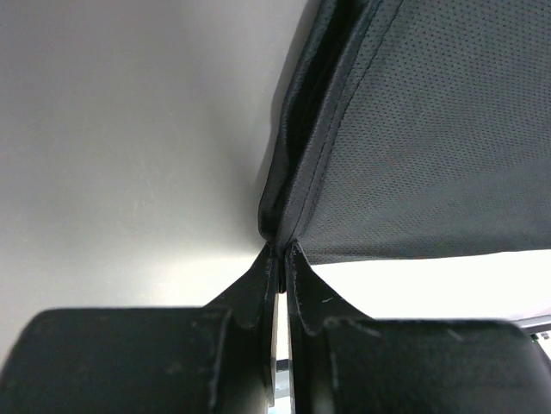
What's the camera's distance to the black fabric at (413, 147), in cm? 12.0
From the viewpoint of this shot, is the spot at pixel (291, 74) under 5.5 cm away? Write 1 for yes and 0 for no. 0
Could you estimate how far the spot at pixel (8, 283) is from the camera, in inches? 5.0
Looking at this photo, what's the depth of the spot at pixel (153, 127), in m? 0.089
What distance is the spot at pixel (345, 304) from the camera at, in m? 0.083
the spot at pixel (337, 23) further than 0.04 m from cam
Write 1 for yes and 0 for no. 1
